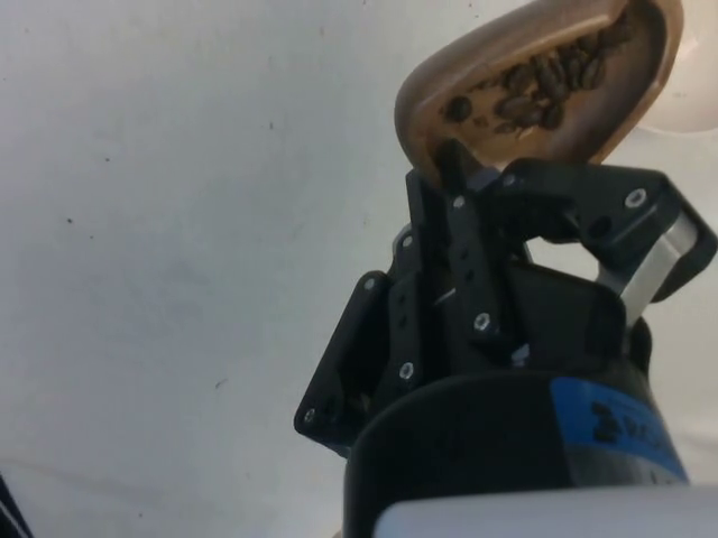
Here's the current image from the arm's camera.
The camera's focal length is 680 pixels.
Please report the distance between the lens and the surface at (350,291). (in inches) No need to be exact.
It's about 21 inches away.
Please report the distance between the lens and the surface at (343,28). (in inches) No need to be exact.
It's about 17 inches away.
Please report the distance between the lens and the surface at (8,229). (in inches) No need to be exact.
It's about 20 inches away.
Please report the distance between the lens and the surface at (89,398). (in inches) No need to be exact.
It's about 24 inches away.
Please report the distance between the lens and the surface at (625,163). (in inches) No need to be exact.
It's about 19 inches away.
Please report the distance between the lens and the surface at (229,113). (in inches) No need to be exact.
It's about 18 inches away.
